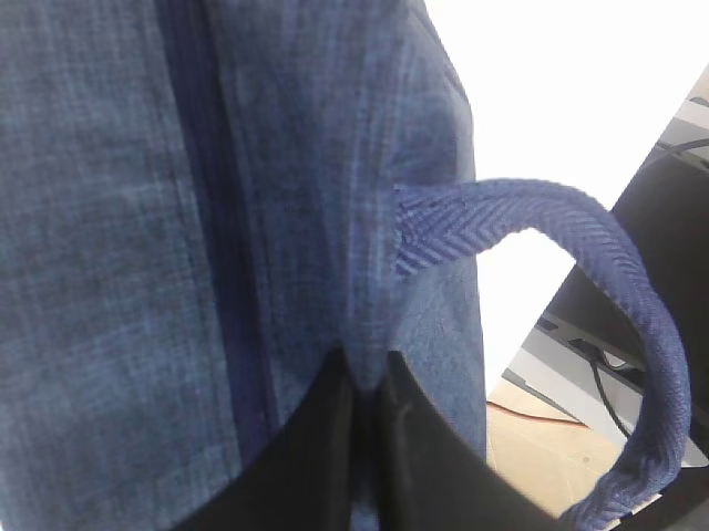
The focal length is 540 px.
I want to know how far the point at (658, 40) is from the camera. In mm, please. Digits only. 290
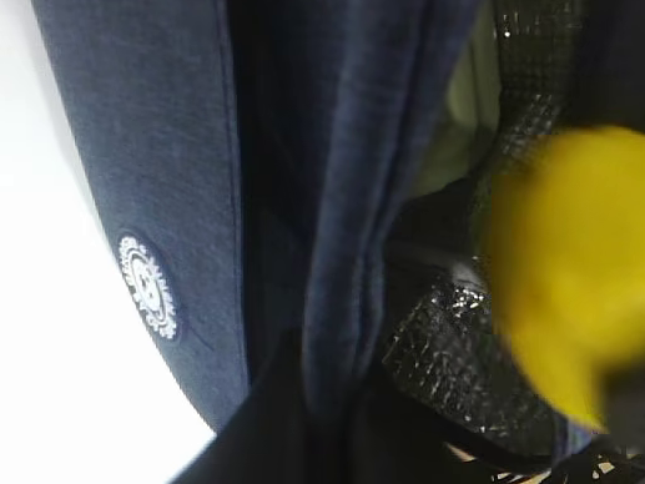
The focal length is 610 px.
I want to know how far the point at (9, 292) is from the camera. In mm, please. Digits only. 237
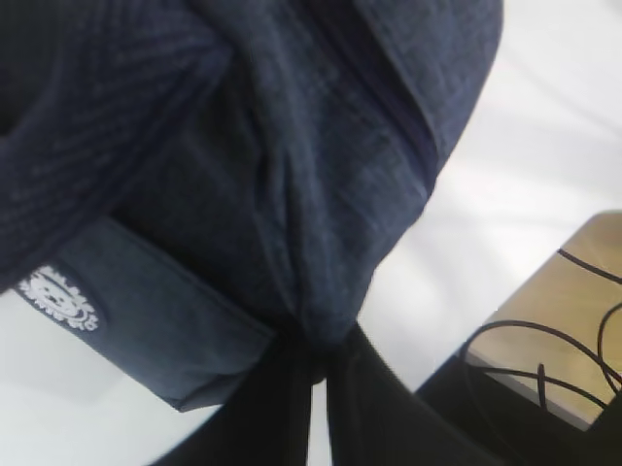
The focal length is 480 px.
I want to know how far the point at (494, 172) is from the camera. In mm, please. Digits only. 354
